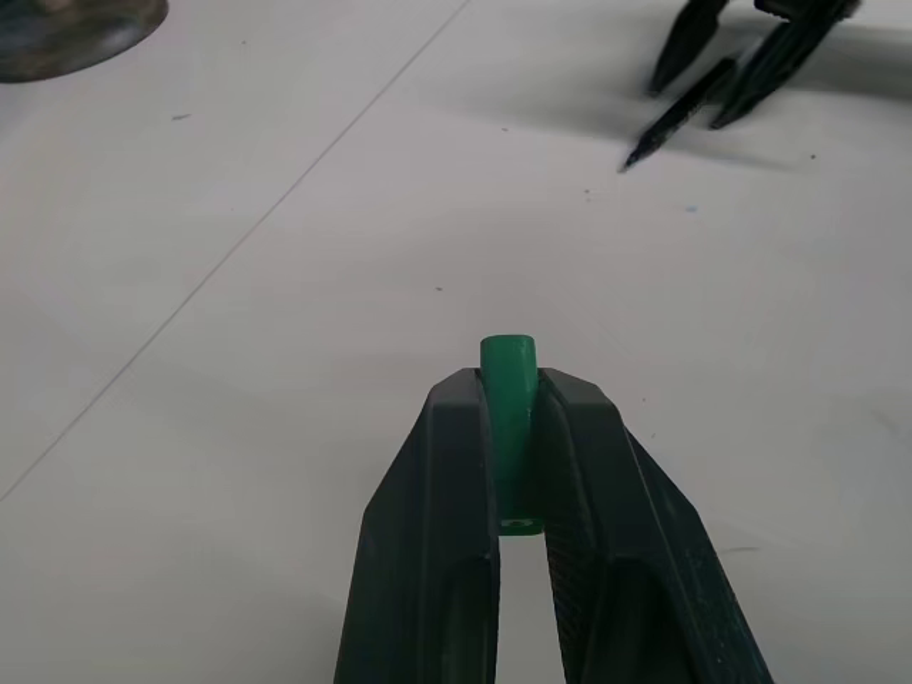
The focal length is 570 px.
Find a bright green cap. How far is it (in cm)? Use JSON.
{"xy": [508, 374], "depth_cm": 9.2}
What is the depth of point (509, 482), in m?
0.086
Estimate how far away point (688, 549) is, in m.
0.063
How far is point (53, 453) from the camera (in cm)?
23.0
